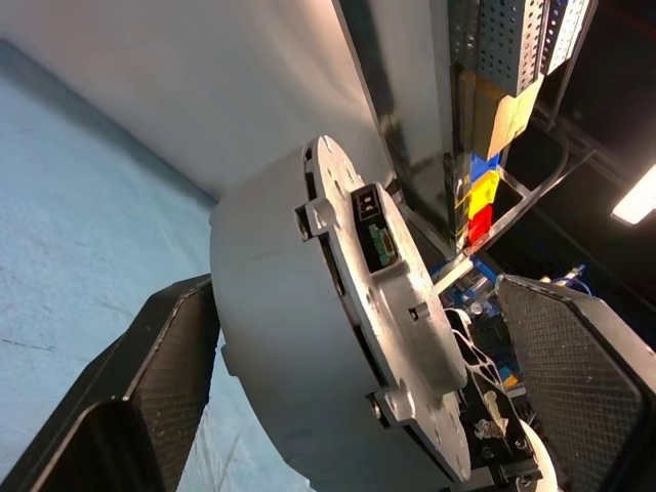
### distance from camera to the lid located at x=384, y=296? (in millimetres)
The lid located at x=384, y=296 sits about 83 mm away.

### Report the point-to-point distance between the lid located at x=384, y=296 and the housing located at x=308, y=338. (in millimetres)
About 20 mm, straight-line.

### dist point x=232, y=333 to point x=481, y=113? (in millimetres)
Estimated: 671 mm.

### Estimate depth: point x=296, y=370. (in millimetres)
It's roughly 74 mm from the lens.

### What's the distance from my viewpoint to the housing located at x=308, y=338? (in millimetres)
Somewhere near 72 mm.

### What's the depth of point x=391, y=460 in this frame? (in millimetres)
Around 77 mm.

